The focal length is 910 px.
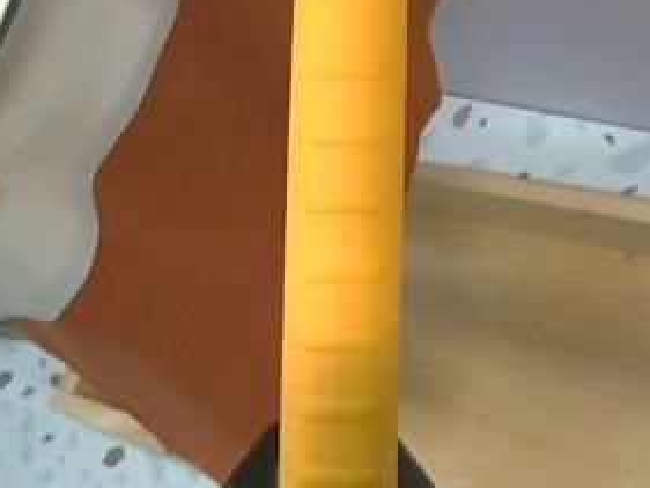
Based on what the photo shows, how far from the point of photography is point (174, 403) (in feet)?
1.106

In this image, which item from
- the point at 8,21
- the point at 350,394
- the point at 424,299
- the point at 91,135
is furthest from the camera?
the point at 424,299

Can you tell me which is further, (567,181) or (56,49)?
(567,181)

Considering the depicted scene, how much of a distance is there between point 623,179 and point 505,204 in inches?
3.32

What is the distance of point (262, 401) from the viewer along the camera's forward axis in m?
0.366

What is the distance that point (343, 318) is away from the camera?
0.084m

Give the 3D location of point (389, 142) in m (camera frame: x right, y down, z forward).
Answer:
(0.006, -0.009, 0.087)

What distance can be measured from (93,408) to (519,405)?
292 mm

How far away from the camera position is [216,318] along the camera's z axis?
13.48 inches

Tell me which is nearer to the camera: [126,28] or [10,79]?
[10,79]

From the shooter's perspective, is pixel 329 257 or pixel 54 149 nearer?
pixel 329 257

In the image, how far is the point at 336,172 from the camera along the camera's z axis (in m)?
0.085

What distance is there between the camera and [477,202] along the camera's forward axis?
60.2 cm

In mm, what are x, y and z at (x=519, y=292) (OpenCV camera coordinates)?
(126, 32, 590)

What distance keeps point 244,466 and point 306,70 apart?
5.7 cm

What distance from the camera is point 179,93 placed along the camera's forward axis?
320mm

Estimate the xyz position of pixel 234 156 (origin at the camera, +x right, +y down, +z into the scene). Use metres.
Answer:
(-0.034, -0.032, 0.347)

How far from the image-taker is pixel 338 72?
86mm

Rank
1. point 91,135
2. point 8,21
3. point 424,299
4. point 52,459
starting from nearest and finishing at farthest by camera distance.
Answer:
1. point 8,21
2. point 91,135
3. point 424,299
4. point 52,459

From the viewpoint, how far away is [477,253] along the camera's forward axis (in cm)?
61.4

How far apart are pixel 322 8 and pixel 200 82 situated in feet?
0.814

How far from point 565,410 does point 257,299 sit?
0.264 m

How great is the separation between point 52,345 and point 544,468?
33.5 cm
